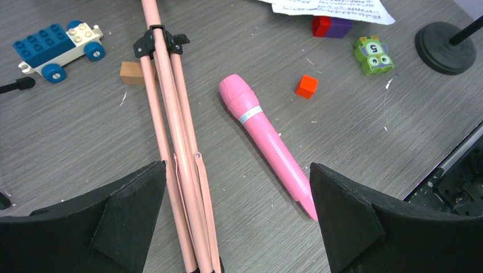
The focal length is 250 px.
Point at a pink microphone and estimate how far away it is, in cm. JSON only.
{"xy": [237, 93], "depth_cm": 34.6}
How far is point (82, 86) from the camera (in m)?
0.37
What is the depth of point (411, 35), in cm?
47.8
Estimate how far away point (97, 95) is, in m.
0.36
